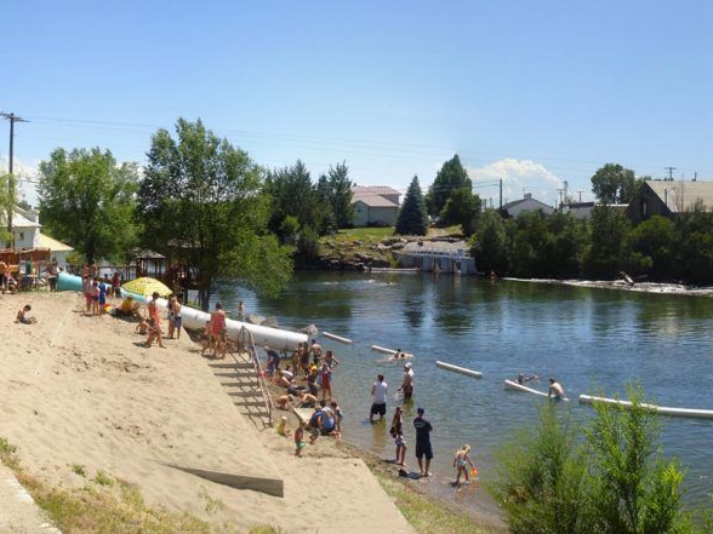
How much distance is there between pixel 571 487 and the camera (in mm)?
14342

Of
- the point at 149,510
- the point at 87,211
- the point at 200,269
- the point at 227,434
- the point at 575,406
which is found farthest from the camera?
the point at 87,211

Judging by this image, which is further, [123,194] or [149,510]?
[123,194]

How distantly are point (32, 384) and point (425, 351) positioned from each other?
23.6m

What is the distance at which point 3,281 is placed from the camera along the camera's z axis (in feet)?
105

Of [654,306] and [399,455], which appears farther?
[654,306]

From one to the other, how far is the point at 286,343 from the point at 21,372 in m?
17.7

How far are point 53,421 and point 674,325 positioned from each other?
41.1 m

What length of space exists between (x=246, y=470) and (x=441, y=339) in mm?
27483

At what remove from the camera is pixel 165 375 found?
22.8 meters

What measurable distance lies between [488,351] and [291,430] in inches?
716

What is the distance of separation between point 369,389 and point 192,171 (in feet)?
66.5

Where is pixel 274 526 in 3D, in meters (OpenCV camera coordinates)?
(-1.29, 4.09, 13.41)

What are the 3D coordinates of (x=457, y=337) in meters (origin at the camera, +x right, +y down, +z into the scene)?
(5.21, 3.62, 43.66)

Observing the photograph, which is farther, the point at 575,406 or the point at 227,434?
the point at 575,406

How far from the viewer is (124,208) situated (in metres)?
55.1

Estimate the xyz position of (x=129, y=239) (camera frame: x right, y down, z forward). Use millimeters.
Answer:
(-14970, -1838, 56112)

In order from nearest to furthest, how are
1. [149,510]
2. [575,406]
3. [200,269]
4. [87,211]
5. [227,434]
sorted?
[149,510] → [227,434] → [575,406] → [200,269] → [87,211]

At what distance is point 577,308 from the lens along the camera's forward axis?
2317 inches

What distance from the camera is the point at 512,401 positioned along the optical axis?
2852cm

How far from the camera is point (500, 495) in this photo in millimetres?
15822

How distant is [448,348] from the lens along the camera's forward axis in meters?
40.0

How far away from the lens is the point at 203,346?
28592mm
